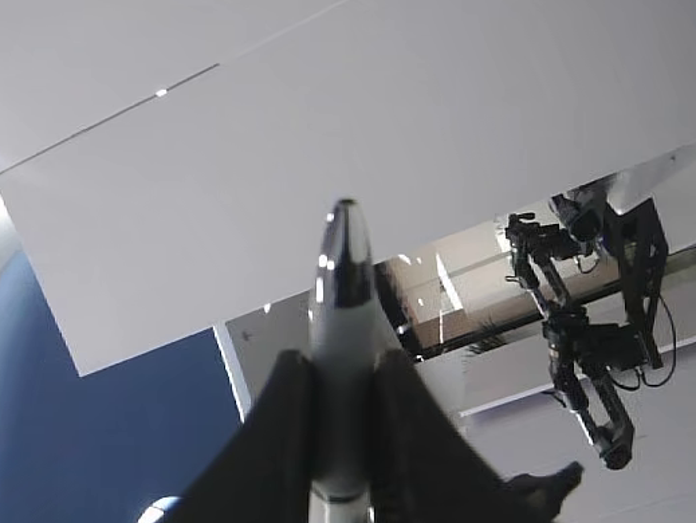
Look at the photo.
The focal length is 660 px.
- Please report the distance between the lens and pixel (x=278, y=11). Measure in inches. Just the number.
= 42.0
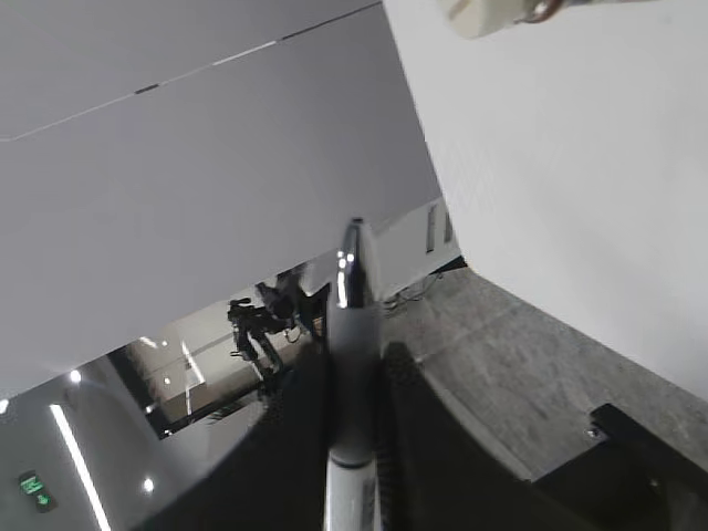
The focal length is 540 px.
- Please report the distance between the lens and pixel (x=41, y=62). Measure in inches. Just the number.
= 37.7
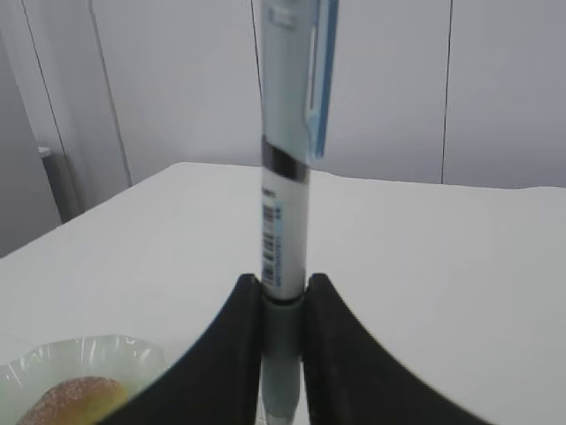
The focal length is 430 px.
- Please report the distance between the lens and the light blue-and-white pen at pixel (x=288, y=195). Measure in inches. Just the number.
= 3.8
